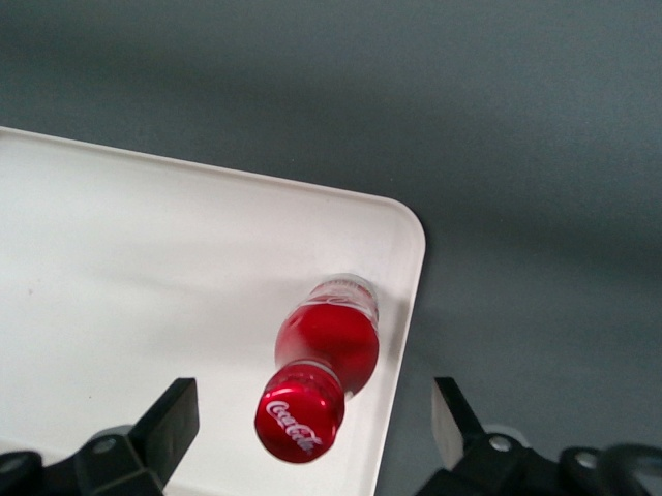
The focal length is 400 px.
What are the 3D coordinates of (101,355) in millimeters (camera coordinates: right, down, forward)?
(-194, 89, 327)

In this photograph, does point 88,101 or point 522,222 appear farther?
point 88,101

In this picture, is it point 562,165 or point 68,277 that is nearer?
point 562,165

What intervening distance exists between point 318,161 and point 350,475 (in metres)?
0.249

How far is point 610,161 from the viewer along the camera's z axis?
293 mm

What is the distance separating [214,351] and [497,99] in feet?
0.962

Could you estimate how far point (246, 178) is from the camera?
312 millimetres

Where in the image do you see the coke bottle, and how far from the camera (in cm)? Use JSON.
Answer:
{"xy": [322, 365], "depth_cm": 14.1}

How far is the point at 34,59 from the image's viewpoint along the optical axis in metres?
0.322

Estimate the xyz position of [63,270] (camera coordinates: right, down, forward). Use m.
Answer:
(-0.226, 0.018, 0.327)

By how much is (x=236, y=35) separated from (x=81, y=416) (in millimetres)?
337

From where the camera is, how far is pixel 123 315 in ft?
1.064

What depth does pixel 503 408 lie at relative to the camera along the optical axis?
1.000 ft

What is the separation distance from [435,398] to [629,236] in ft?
0.826

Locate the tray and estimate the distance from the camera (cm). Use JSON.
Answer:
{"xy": [124, 258], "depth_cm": 32.2}

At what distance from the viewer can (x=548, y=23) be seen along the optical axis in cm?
29.2

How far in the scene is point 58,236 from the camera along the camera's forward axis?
12.84 inches

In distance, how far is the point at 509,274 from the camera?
301 mm

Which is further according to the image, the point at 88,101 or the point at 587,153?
the point at 88,101
